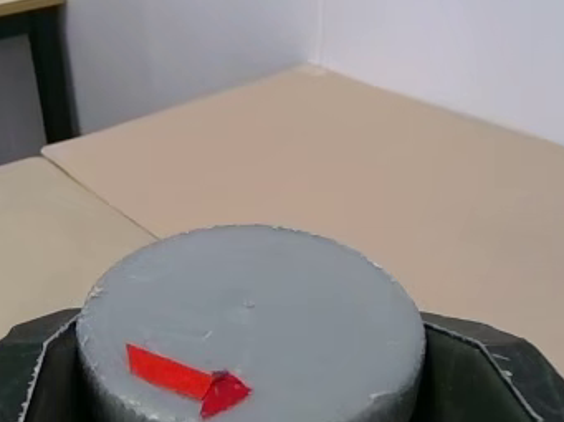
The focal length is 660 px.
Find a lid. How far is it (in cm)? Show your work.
Location: (280, 308)
Edges: (81, 358), (422, 358)
Span in the image = 422 - 81 = 341 px
Physical span ≈ 4.3 cm
Distance from the camera = focal length * physical span / span in the image = 660 * 4.3 / 341 = 8.3 cm
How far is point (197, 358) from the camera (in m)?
0.082
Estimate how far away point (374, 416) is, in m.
0.076
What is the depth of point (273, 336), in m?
0.086
